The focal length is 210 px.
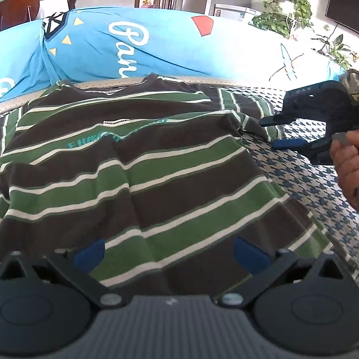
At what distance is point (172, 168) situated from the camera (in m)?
0.238

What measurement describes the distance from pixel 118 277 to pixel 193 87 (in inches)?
14.52

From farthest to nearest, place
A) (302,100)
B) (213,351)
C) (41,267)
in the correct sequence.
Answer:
(302,100), (41,267), (213,351)

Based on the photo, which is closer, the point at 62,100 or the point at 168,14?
the point at 62,100

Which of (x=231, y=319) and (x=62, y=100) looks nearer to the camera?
(x=231, y=319)

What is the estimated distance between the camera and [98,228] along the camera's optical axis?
0.569 feet

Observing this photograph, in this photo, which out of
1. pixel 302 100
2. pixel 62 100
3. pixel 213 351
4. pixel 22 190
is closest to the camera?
pixel 213 351

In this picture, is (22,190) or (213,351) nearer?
(213,351)

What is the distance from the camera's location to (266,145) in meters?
0.314

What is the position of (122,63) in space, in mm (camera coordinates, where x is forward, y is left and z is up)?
(375, 118, 247)

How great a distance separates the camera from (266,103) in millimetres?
399

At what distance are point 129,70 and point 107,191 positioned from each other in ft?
1.034

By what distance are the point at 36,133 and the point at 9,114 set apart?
0.451 feet

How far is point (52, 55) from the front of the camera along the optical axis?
29.8 centimetres

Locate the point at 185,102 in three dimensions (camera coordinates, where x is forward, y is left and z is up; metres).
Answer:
(0.334, -0.011, 0.131)

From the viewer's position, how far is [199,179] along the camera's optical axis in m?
0.234

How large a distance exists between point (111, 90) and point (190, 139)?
0.192 meters

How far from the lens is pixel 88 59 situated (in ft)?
1.113

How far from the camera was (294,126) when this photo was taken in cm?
37.9

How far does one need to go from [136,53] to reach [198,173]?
315 mm

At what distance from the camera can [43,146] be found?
22.8 cm

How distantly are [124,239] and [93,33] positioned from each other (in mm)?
400

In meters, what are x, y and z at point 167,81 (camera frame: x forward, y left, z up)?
(0.373, 0.022, 0.194)
